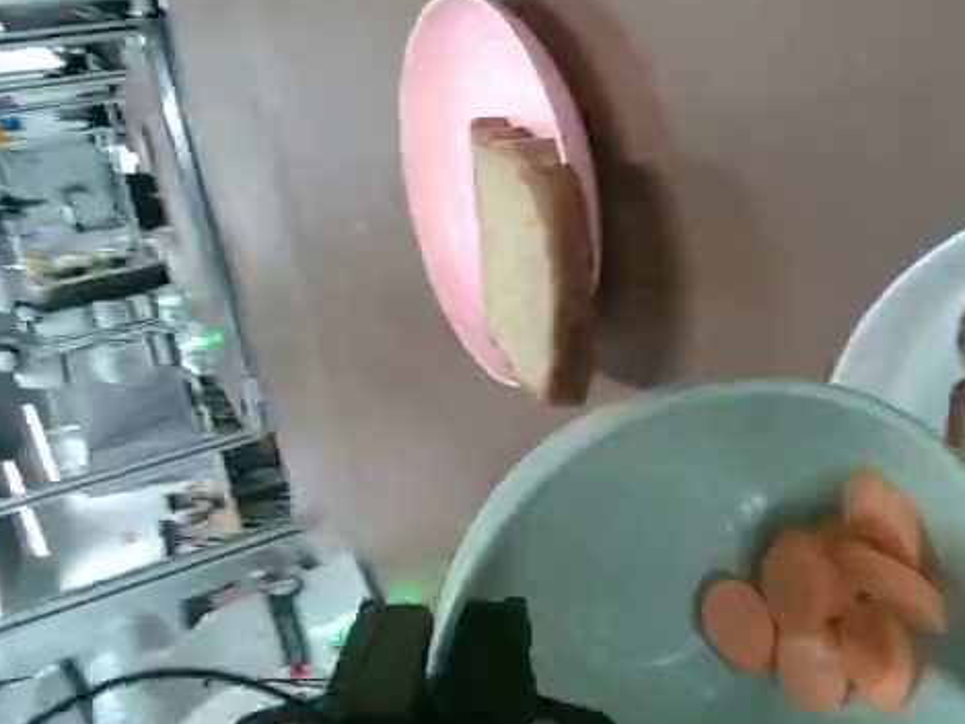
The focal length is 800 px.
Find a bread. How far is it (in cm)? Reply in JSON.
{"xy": [535, 249], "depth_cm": 30.8}
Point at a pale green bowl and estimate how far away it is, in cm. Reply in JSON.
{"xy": [655, 496], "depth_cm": 17.4}
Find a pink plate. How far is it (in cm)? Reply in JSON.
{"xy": [476, 64], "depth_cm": 40.0}
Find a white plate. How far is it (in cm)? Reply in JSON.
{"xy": [902, 356], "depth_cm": 21.6}
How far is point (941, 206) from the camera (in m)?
0.208
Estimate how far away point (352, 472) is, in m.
1.081
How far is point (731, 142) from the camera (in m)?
0.270
